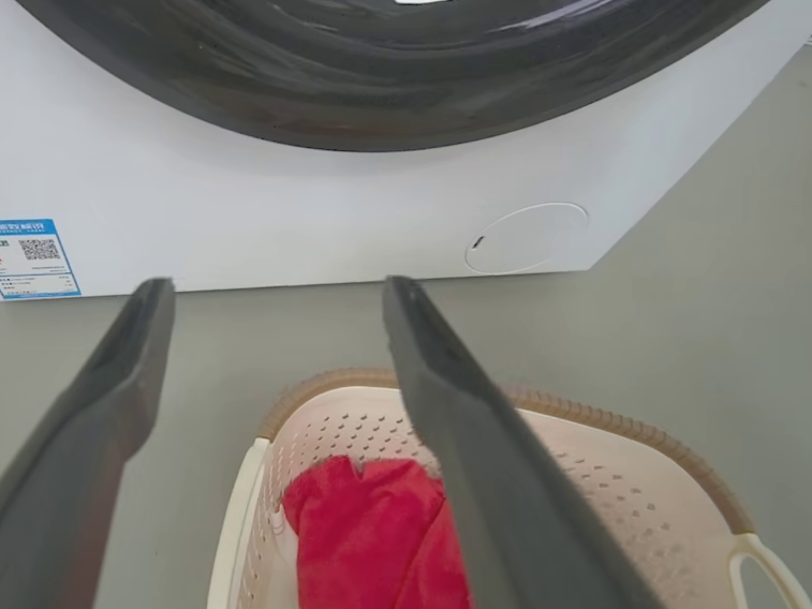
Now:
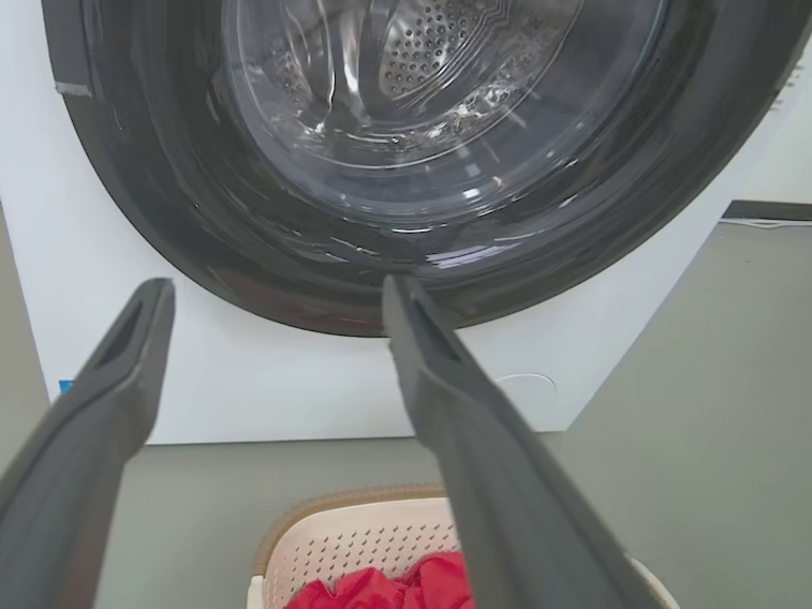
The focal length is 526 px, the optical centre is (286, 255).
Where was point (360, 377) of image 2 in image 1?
[344, 211]
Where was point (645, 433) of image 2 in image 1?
[674, 276]
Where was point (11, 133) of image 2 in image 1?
out of view
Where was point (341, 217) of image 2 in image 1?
out of view
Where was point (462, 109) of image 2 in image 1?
out of view
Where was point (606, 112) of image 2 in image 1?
out of view
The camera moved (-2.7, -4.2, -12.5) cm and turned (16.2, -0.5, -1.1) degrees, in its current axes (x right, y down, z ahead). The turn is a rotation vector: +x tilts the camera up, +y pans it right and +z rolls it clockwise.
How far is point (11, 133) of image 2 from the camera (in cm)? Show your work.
Same point in image 1: out of view, so can't triangulate
Depth by eye ≈ 36.1 cm
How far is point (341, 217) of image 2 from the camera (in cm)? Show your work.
Same point in image 1: out of view, so can't triangulate
Depth by eye ≈ 42.5 cm
